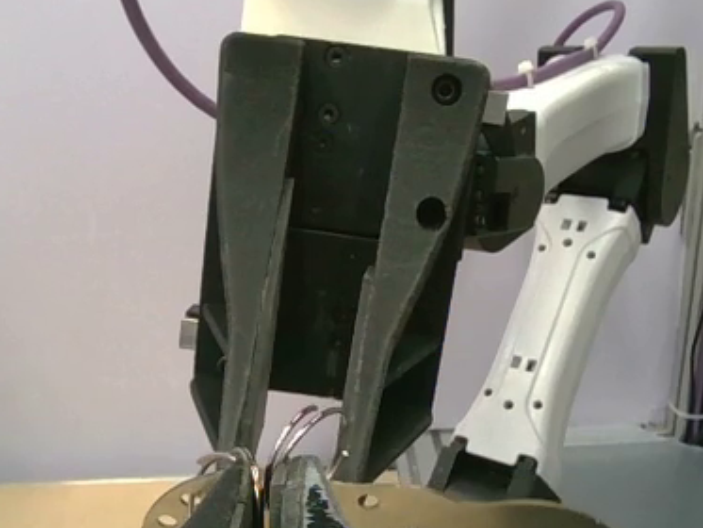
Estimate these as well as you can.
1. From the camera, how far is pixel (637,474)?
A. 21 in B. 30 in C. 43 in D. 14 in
B
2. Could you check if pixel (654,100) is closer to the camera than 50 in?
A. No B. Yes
B
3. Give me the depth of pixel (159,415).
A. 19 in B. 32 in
B
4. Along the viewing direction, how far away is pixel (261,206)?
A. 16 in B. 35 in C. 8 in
C
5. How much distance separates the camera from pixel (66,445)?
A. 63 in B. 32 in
B
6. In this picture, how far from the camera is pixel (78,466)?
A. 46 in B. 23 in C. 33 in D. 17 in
C
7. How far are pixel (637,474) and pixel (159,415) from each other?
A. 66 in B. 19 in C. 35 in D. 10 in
B
